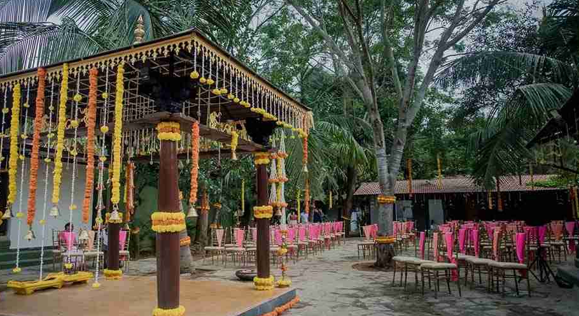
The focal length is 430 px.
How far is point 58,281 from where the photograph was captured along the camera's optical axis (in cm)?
722

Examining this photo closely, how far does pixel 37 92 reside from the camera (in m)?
6.47

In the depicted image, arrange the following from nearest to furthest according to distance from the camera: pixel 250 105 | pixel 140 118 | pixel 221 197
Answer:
1. pixel 140 118
2. pixel 250 105
3. pixel 221 197

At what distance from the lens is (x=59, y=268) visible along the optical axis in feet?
35.9

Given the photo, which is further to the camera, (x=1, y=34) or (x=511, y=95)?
(x=511, y=95)

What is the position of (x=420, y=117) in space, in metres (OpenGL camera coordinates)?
(7.23, 2.25, -24.01)

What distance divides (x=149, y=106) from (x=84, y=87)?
1.46m

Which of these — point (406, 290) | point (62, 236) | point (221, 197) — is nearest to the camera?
point (406, 290)

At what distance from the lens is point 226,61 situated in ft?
18.8

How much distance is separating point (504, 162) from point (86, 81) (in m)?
11.3

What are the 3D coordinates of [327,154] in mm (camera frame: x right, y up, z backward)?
(1315, 126, -14782)

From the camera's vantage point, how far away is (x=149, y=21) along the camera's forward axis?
26.2 feet

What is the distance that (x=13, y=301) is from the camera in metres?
6.32

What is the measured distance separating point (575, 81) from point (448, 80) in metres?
2.92

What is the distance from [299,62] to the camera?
47.2 ft

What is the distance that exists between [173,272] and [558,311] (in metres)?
5.90

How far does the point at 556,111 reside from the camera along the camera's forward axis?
31.1 ft

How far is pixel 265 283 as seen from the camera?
24.1 feet

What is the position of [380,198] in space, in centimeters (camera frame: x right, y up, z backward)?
(239, -106, -1141)

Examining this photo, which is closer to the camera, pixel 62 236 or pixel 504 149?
pixel 62 236

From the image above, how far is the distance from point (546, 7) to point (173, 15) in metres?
10.7

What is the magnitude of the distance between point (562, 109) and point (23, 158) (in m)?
10.2

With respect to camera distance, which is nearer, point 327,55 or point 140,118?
point 140,118
